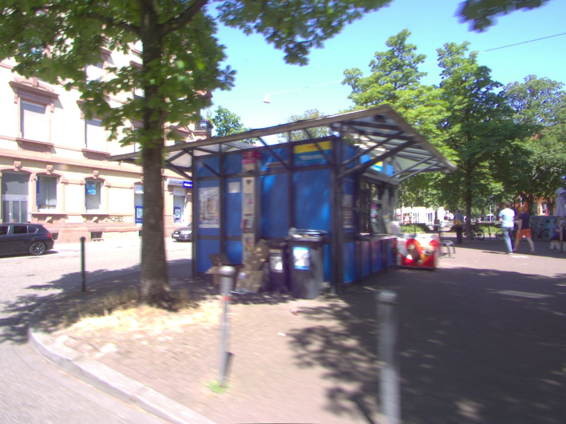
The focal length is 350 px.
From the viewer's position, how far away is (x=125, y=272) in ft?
31.8

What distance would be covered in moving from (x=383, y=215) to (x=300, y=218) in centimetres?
268

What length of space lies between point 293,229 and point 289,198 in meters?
0.57

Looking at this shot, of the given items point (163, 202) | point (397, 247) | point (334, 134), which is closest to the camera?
point (163, 202)

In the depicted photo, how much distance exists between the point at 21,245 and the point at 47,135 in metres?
8.02

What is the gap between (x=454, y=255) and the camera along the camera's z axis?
12896 millimetres

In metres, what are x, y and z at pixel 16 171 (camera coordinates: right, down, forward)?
(-14.22, -2.08, 18.31)

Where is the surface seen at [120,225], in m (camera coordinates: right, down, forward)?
(-10.86, 0.88, 23.00)

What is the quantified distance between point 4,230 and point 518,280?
61.0 feet

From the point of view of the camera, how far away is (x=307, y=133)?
5.31 meters

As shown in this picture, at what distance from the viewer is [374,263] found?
25.2 ft

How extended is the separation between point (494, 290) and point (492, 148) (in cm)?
1357

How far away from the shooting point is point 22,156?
1828cm

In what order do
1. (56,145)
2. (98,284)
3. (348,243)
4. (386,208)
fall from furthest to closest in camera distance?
(56,145) > (386,208) > (98,284) > (348,243)

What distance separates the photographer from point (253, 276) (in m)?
6.15

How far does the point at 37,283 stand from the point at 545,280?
37.7 feet

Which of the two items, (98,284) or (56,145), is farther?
(56,145)

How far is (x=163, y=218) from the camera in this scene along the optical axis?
4.97 m

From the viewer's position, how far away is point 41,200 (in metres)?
19.7

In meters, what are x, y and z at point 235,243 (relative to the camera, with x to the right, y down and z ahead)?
(-1.00, 0.64, 7.32)

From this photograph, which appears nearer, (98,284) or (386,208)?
(98,284)

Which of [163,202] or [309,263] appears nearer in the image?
[163,202]

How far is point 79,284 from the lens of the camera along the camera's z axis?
742 cm
